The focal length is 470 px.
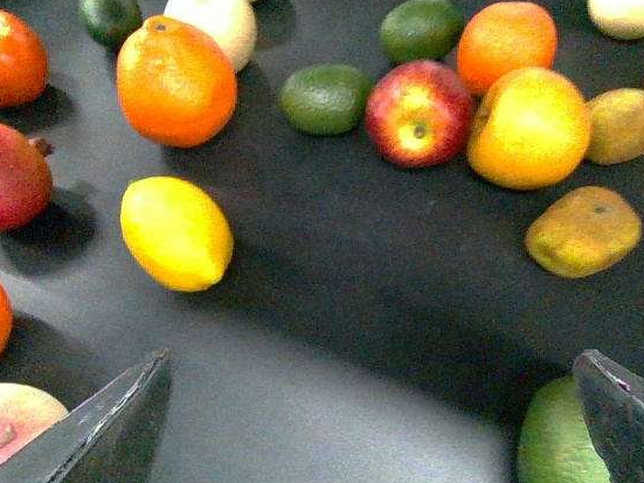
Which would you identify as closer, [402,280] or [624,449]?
[624,449]

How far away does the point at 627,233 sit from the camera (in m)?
0.293

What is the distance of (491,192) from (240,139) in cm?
21.9

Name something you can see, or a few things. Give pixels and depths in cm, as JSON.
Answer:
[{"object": "round orange", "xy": [177, 78], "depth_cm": 34.8}, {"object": "smooth bright yellow oval lemon", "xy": [177, 232], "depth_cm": 28.9}, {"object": "dark flat shelf tier", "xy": [344, 466], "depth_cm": 25.5}]

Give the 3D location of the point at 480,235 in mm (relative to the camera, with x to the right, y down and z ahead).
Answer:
(119, -4, 346)

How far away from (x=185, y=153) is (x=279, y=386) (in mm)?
228

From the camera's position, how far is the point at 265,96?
45.1cm

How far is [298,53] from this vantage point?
49.3cm

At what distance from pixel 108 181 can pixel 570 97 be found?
36.1 cm

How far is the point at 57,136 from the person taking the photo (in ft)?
1.408

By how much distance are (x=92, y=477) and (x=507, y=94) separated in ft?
1.080

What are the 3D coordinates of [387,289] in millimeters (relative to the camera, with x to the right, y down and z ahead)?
(45, 33, 321)

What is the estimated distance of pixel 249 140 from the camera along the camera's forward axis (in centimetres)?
41.6

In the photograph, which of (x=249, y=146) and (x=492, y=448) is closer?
(x=492, y=448)

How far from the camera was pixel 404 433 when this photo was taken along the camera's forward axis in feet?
0.864

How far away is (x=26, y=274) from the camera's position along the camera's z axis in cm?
34.3

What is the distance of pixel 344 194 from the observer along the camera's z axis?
1.232ft

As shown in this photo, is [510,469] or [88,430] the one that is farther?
[510,469]
